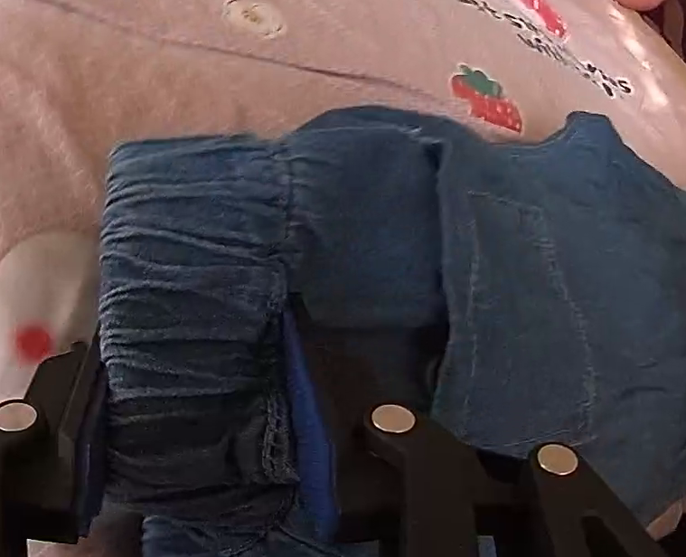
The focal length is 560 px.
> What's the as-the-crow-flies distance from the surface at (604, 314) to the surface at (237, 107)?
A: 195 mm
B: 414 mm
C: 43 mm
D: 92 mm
A
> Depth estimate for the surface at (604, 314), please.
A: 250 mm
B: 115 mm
A
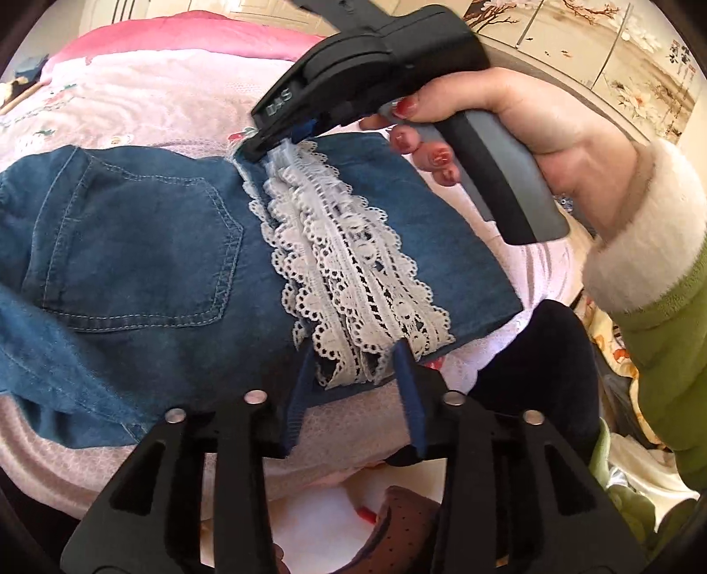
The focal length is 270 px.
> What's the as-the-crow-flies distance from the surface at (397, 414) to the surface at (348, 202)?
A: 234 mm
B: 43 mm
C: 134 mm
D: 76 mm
C
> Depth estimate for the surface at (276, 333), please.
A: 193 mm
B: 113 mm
B
